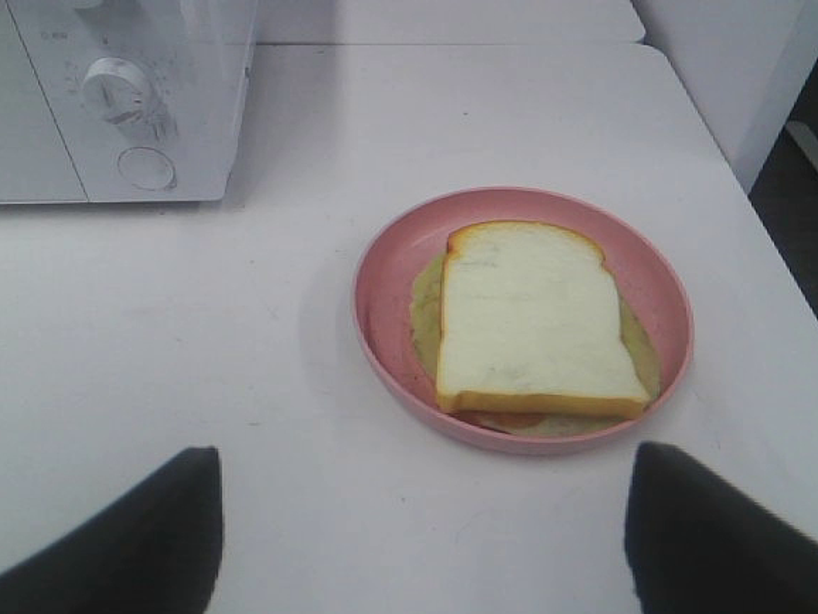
If the round button at <145, 166> gets towed away from the middle of the image, which side goes last, left or right? Answer: right
Should a claim that the round button at <145, 166> takes up more space than the shallow round pink plate at <399, 253> be corrected? Answer: yes
